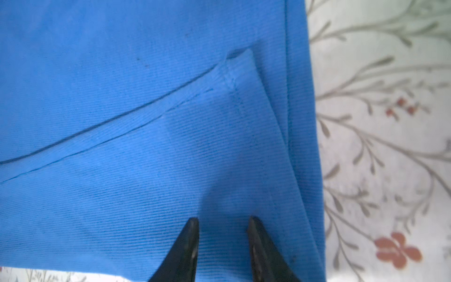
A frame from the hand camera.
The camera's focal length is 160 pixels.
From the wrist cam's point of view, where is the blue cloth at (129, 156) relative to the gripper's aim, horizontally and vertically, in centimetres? left by 6.2 cm, then up by 2.9 cm
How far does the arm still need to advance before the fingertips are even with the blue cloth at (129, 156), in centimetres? approx. 2.8 cm
